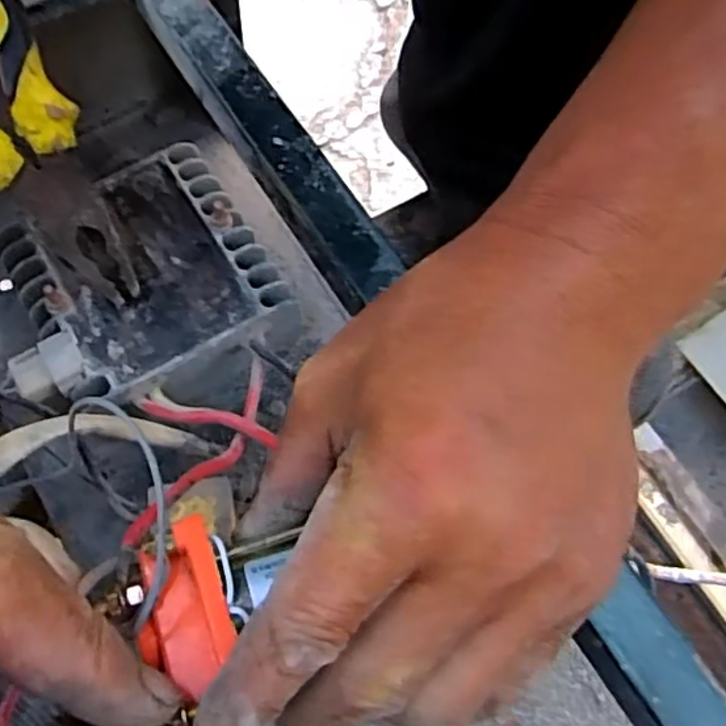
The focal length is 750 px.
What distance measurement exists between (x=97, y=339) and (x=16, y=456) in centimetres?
8.0

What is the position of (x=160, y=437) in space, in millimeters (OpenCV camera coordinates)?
(-83, 30, 298)

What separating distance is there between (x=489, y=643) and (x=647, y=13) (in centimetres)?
15.9

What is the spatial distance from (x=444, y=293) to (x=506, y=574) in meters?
0.07

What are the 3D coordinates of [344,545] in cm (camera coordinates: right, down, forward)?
(-0.4, 3.8, 15.5)

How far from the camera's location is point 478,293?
0.597 feet

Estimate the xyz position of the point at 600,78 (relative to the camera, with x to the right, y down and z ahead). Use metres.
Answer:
(0.059, -0.072, 0.195)

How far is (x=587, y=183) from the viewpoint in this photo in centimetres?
18.5

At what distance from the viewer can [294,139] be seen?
0.872 feet

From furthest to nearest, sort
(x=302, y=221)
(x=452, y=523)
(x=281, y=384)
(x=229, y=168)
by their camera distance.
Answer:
(x=229, y=168) → (x=281, y=384) → (x=302, y=221) → (x=452, y=523)

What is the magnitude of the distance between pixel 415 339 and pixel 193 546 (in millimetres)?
91

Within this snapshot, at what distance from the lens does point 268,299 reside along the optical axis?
340 mm

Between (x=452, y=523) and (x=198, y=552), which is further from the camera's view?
(x=198, y=552)

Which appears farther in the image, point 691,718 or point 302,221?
point 302,221

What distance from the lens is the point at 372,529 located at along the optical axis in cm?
15.3

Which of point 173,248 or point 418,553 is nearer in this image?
point 418,553

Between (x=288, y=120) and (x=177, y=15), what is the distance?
0.07m

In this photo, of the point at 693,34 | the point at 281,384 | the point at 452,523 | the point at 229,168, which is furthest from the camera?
the point at 229,168

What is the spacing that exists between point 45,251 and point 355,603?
0.25 metres

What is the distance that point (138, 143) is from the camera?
16.64 inches

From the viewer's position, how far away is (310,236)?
0.831 feet

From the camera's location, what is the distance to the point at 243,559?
21.5 cm

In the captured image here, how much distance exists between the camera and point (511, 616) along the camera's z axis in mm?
169
